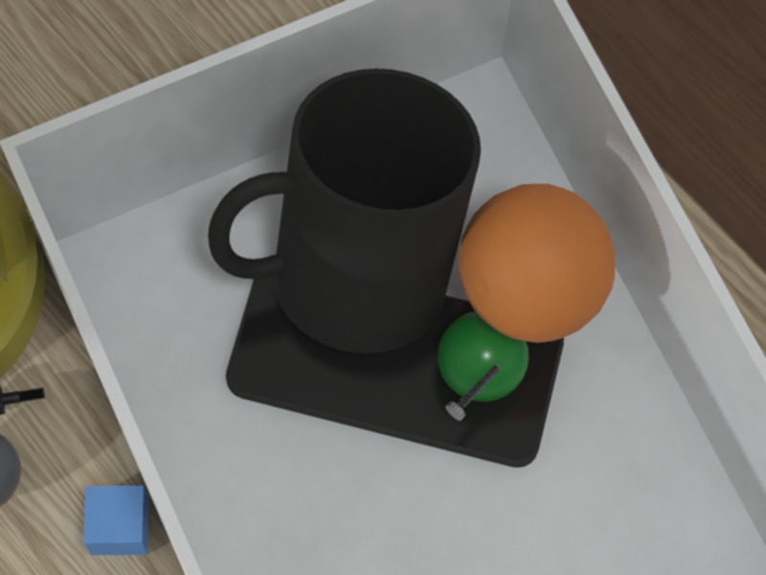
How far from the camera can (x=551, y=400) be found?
936 mm

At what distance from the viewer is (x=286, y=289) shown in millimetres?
913

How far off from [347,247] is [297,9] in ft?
0.668

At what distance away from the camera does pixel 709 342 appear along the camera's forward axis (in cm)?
86.9

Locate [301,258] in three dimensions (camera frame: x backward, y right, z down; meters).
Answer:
(-0.883, -0.038, -0.013)

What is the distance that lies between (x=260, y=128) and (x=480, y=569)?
9.42 inches

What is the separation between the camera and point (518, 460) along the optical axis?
0.917m

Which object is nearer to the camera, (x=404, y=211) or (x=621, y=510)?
(x=404, y=211)

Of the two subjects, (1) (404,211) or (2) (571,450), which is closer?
(1) (404,211)

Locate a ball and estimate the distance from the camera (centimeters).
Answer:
(478, 356), 89.1 centimeters

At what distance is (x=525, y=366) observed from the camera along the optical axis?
90.4cm

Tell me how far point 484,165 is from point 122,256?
0.189m

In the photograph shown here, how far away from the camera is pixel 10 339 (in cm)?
91.3

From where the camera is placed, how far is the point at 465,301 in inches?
37.21

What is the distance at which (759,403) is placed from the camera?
0.837 meters

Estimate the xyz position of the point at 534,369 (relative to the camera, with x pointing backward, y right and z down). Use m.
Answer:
(-0.933, 0.073, 0.040)

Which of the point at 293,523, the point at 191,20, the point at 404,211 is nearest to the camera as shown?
the point at 404,211

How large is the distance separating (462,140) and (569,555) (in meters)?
0.203
